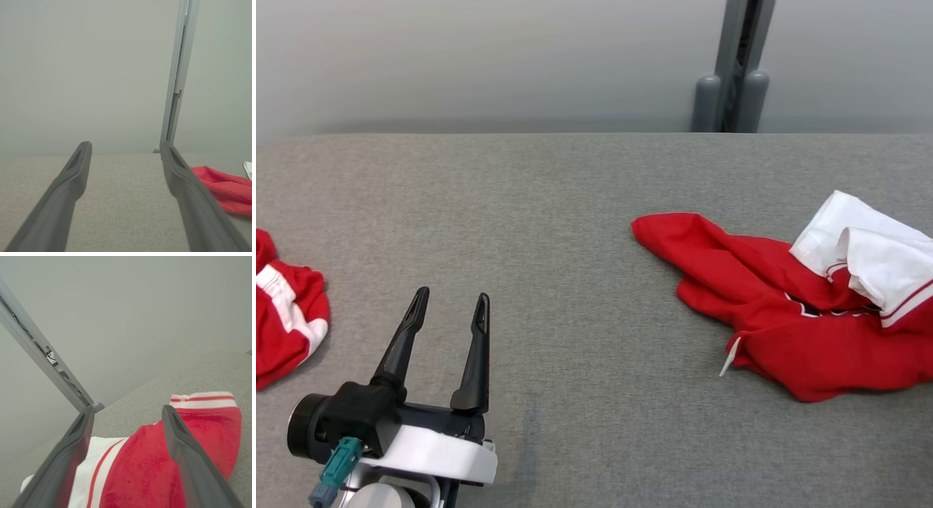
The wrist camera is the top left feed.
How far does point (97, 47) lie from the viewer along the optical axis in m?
0.574

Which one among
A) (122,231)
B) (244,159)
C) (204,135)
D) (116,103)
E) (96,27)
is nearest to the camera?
(122,231)

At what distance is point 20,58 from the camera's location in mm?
542

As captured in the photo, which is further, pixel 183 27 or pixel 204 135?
pixel 204 135

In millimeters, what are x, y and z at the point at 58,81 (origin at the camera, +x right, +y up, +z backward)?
(-231, 154, -590)

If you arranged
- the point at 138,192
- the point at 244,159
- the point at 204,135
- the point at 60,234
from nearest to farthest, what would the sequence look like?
the point at 60,234, the point at 138,192, the point at 244,159, the point at 204,135

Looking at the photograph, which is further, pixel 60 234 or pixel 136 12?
pixel 136 12

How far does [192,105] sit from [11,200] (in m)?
0.679

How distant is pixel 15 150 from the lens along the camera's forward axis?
0.654 metres

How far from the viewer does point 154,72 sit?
64.0 cm

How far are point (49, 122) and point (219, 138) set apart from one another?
744 millimetres

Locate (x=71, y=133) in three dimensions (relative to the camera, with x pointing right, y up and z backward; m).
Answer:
(-0.210, -0.030, -0.670)

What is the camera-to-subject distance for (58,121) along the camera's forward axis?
644 millimetres

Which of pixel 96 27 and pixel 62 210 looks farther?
pixel 96 27

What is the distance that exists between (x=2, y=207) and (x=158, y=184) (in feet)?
0.858

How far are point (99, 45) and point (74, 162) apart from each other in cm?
56.8

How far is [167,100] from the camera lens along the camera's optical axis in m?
0.695

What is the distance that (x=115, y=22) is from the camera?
21.88 inches

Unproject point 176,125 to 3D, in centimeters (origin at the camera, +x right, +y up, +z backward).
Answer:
(21.7, 0.3, -75.2)

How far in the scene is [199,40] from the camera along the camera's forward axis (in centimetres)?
62.7

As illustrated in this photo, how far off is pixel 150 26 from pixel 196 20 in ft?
0.565

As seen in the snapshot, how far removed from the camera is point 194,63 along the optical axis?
2.161 feet

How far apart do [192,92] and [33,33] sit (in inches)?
23.81
